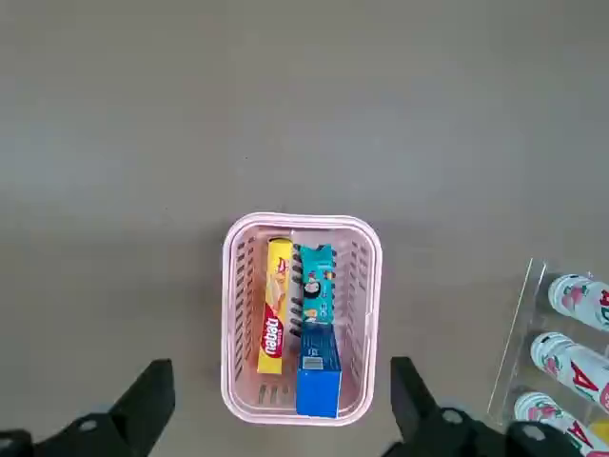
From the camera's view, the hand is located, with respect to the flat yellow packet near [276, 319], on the right.
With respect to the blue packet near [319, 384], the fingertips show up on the left side of the frame.
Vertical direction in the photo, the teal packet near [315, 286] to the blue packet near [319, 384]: down.
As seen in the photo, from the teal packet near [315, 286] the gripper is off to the left.
